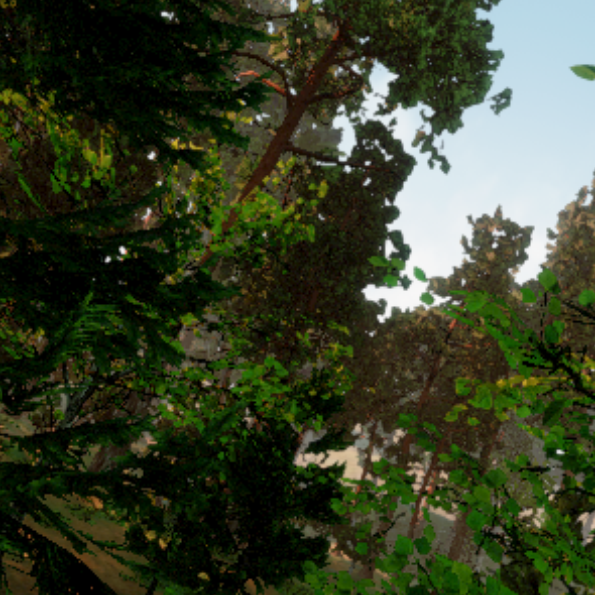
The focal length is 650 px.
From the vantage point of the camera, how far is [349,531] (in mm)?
47825

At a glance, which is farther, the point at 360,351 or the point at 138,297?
the point at 360,351

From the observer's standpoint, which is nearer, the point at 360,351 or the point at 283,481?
the point at 283,481

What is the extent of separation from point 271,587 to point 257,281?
19943 millimetres

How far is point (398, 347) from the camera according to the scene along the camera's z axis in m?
59.0

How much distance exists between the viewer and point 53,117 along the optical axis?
14.0m

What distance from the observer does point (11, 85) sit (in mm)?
6951

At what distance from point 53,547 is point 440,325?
6328 cm

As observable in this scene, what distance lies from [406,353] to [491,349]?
7.96 metres

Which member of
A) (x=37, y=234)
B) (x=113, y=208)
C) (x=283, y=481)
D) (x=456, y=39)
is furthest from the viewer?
(x=456, y=39)

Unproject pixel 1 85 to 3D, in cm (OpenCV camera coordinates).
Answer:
(-302, -210, 690)

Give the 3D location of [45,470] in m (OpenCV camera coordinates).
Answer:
(-1.58, 1.10, 3.94)

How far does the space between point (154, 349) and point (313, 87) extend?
37.8 metres

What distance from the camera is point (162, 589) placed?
24.0 m

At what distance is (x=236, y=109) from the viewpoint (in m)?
7.53

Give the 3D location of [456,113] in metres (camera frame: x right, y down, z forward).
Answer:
(10.62, -11.88, 44.86)

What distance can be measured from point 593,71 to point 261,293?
4297 centimetres

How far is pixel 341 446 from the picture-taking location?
17.2 metres

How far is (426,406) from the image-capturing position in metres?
55.4

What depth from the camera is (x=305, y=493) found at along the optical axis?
15.6 meters

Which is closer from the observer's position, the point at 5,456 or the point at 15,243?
the point at 15,243

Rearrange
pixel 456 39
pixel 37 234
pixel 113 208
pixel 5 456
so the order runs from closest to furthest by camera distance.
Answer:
pixel 37 234 → pixel 113 208 → pixel 5 456 → pixel 456 39

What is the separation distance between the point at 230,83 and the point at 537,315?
6453cm
